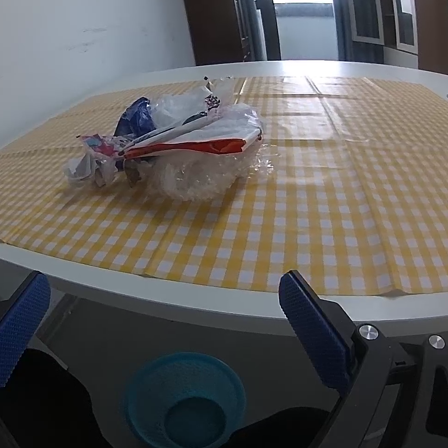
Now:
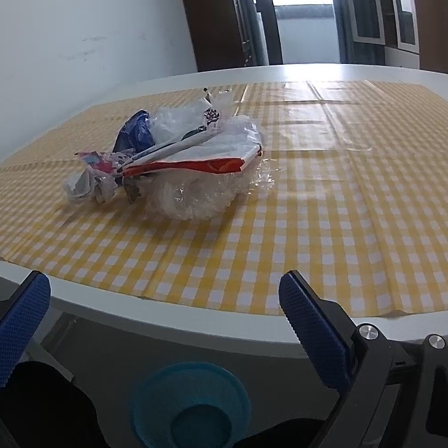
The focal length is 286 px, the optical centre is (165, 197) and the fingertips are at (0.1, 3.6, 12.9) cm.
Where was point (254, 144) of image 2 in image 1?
[255, 128]
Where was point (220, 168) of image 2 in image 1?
[221, 148]
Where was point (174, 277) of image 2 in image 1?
[175, 255]
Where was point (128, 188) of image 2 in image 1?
[129, 171]
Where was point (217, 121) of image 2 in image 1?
[218, 107]
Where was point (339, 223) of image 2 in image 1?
[338, 207]
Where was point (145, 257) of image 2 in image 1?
[146, 237]
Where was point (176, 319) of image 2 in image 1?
[177, 297]
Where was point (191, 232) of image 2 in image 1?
[191, 213]
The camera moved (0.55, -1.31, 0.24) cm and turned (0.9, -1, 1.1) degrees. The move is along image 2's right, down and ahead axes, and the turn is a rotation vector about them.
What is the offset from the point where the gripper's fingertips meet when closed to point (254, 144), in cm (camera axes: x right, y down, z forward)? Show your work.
Match in image 1: (255, 128)
Lens distortion: too large to triangulate
Depth by eye ≈ 24.3 cm
Right of the camera ≈ 8.0 cm
Down from the camera ≈ -4.7 cm
Offset = (right, down, depth) - fingertips = (8.0, -4.7, 24.3) - (0.1, 3.6, 12.9) = (7.9, -8.3, 11.4) cm
Is that point where the fingertips would close? no
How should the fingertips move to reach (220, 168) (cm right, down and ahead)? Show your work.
Match in image 1: (221, 148)
Lens distortion: small
With the camera's turn undone = (221, 148) rotated by (-0.9, 1, -1.1) degrees = (225, 151)
Disparity in y = 151 - 168 = -17 px
Pixels from centre = 151 - 197 = -46 px
Depth = (focal length · move down - pixels from centre · move ahead) / disparity = (286 · (-1.31) - (-46) · 0.24) / (-17) = (-374.66 - (-11.04)) / (-17) = -363.62 / (-17) = 21.4 cm
Right of the camera = (x - centre x) · depth / focal length = (220 - 165) · 21.4 / 286 = 4.1 cm
Down from the camera = (y - centre y) · depth / focal length = (168 - 197) · 21.4 / 286 = -2.2 cm
Offset = (right, down, depth) - fingertips = (4.1, -2.2, 21.4) - (0.1, 3.6, 12.9) = (4.0, -5.8, 8.5) cm
Is that point where the fingertips would close? no
